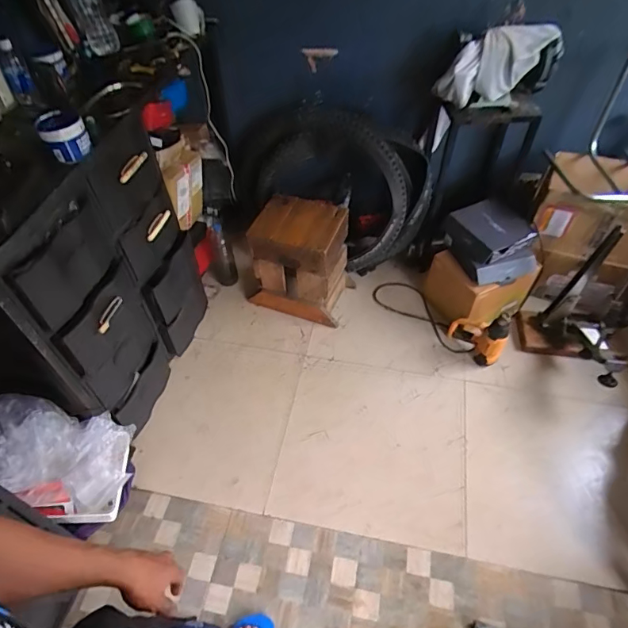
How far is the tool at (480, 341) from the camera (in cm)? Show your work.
Opposite edges: (447, 335), (509, 335)
True size across the view: about 22.9 cm
Apparent size = 509 - 447 = 62 px
Focal length: about 450 px
Depth = focal length * true size / apparent size = 450 * 22.9 / 62 = 166.2 cm
